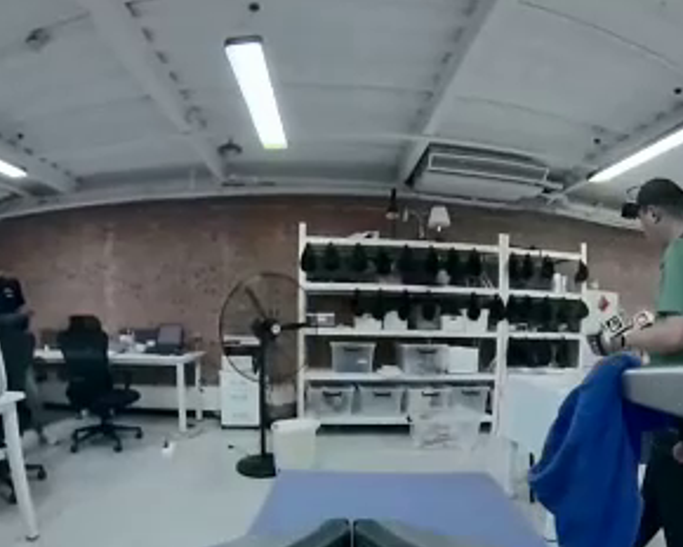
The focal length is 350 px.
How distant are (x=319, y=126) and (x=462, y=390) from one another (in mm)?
2976

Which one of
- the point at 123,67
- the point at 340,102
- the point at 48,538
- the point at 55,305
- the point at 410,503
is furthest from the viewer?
the point at 55,305

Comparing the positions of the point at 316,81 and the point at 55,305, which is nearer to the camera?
the point at 316,81

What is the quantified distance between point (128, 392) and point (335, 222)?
2.802 metres

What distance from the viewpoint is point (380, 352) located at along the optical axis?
3.646m

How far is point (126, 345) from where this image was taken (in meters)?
3.621

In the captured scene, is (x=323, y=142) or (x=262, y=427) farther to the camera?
(x=323, y=142)

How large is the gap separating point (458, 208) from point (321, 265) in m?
1.870

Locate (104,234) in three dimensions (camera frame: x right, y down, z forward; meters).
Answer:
(-2.899, -0.574, 4.017)

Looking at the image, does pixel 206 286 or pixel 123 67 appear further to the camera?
pixel 206 286

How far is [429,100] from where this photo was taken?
2.867 metres

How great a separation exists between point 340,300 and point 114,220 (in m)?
2.956

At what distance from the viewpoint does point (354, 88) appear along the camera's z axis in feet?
9.215

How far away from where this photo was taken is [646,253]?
4219mm

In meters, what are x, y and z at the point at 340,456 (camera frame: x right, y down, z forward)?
(-0.016, 1.511, 2.690)

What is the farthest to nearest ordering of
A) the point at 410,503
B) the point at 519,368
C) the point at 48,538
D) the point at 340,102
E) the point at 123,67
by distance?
the point at 519,368 > the point at 340,102 > the point at 123,67 > the point at 48,538 > the point at 410,503

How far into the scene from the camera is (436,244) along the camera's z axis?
11.490 ft

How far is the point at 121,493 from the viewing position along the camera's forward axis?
1814mm

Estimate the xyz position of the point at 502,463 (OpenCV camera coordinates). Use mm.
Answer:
(1377, 1557, 2542)

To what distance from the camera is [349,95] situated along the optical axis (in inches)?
114.57

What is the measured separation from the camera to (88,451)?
7.964 ft

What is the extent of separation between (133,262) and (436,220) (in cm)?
348.0

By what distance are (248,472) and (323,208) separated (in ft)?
9.598
